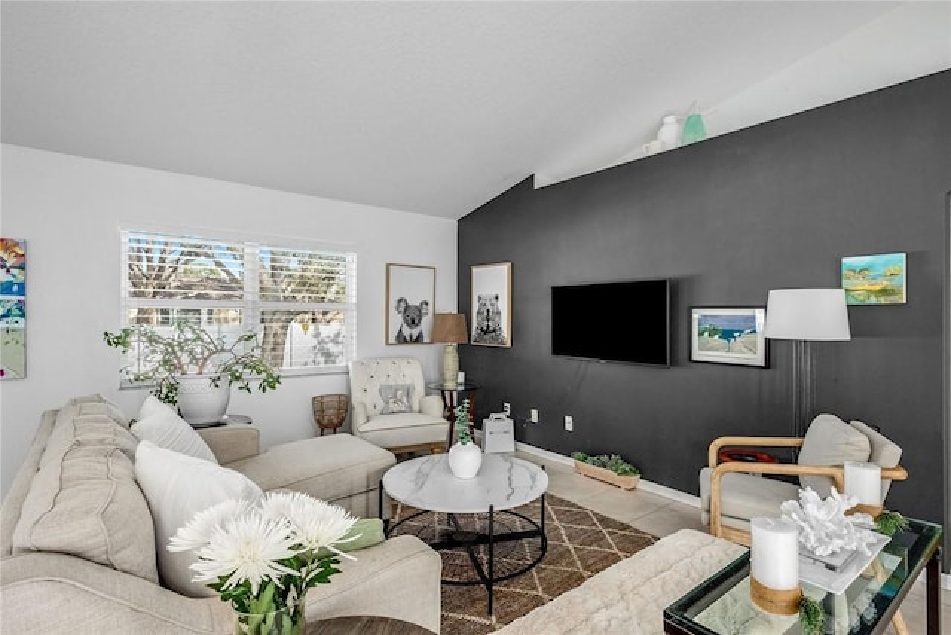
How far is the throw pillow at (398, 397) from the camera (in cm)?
439.1
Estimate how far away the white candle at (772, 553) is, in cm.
130.8
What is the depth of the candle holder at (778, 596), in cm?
131.3
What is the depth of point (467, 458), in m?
2.557
